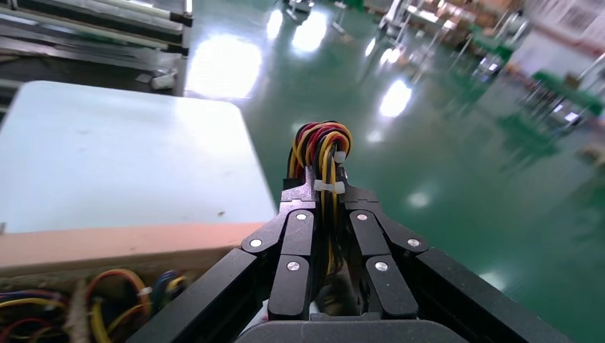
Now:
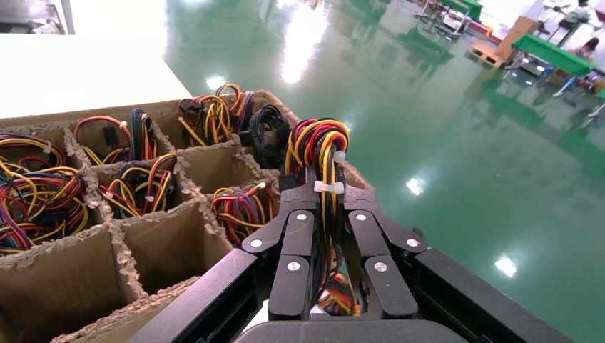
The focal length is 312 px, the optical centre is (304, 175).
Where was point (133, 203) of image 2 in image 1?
out of view
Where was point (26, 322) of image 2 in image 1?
out of view
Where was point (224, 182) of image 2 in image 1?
out of view
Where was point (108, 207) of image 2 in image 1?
out of view
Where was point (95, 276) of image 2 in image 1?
out of view
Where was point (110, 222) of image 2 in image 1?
out of view
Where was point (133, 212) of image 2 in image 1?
out of view
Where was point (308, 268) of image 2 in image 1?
on the gripper
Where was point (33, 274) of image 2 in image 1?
out of view
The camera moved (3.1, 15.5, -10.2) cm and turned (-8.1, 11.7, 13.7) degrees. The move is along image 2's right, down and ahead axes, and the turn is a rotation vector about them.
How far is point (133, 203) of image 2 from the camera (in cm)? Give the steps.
Same point in image 1: out of view, so can't triangulate
Estimated depth: about 32.3 cm
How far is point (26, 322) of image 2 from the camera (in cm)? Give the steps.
Same point in image 1: out of view, so can't triangulate
Estimated depth: about 29.0 cm
